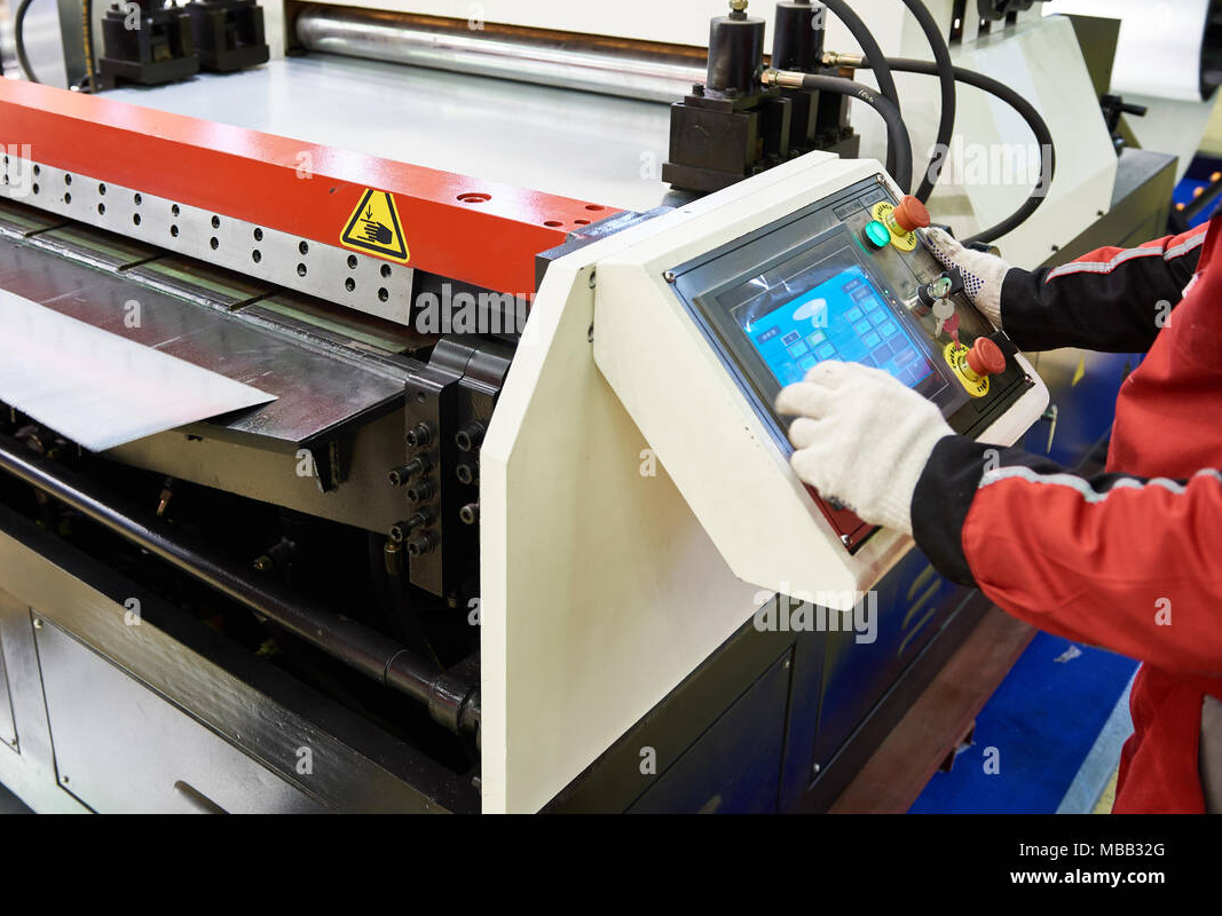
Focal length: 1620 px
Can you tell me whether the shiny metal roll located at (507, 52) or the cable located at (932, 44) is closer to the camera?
The cable
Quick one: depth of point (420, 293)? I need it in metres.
2.41 m
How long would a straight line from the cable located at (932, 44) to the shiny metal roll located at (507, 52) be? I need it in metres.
0.93 m
